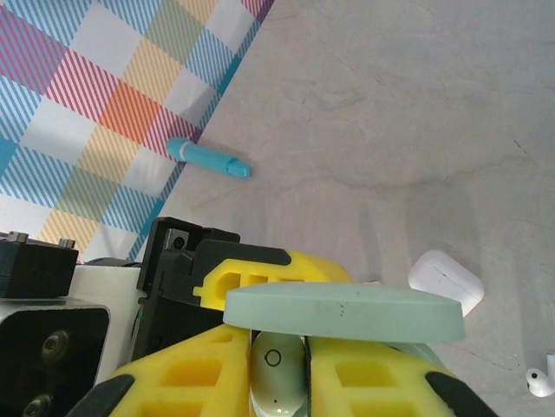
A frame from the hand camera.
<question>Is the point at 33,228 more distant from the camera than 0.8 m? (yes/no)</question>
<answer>no</answer>
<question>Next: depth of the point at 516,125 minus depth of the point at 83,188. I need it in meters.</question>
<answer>roughly -0.311 m</answer>
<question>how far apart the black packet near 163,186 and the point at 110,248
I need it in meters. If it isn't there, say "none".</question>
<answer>none</answer>
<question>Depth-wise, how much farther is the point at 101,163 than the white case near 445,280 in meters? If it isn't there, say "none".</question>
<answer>roughly 0.338 m</answer>
